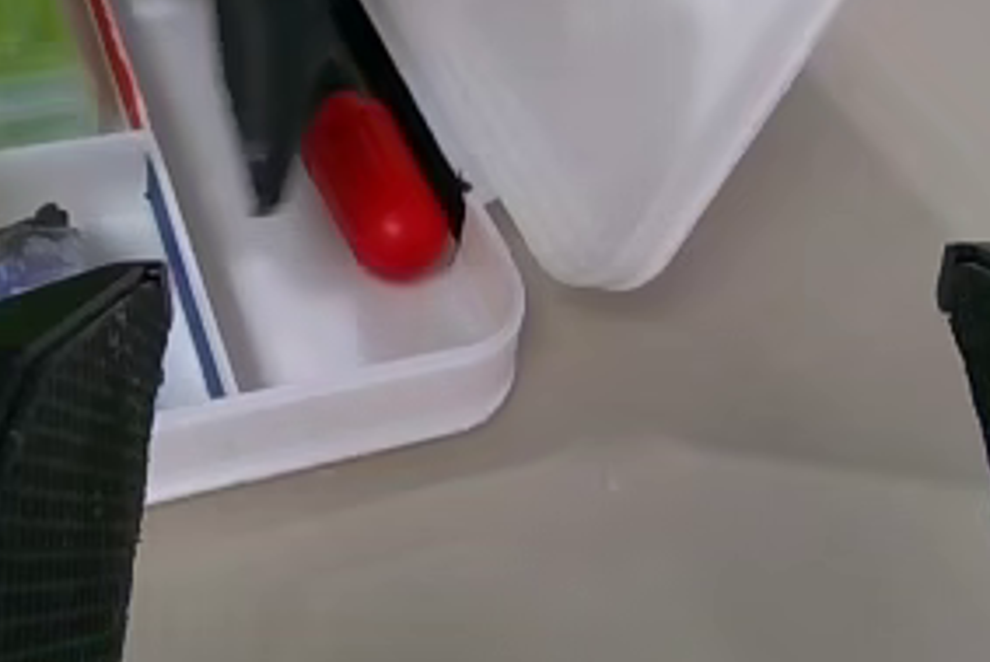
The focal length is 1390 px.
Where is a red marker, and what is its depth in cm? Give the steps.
Location: (386, 211)
Edges: (331, 210), (414, 165)
Size in pixels = √((414 - 331)² + (210 - 165)²) = 94 px
True size ≈ 1.6 cm
Distance = focal length × true size / size in pixels = 1390 × 1.6 / 94 = 23.7 cm
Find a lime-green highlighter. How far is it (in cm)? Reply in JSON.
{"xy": [22, 89], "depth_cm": 23.6}
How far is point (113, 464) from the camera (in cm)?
8.8
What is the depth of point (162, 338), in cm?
10.3
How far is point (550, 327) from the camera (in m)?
0.241
